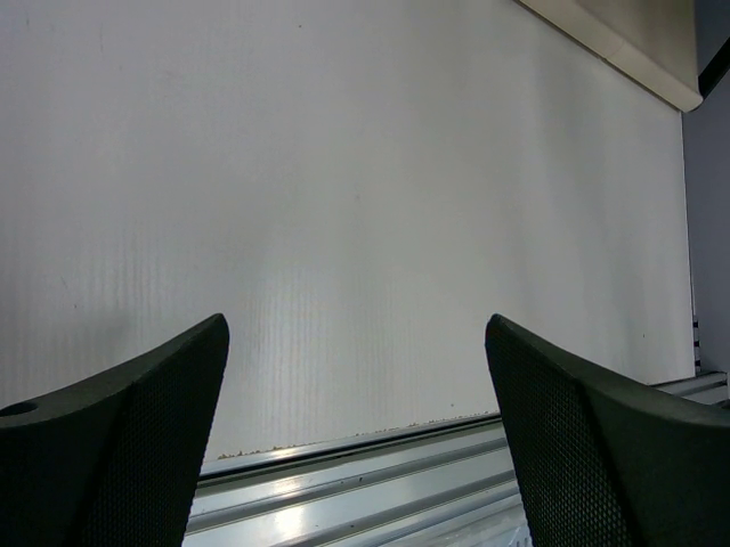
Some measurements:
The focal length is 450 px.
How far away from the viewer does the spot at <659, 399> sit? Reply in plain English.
The scene depth at the spot at <659, 399> is 81 millimetres.
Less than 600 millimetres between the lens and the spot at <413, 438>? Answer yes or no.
yes
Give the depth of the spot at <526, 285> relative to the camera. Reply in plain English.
The z-distance from the camera to the spot at <526, 285> is 419 millimetres.
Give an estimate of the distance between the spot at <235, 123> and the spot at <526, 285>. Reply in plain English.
Measured point to point, the spot at <235, 123> and the spot at <526, 285> are 291 millimetres apart.
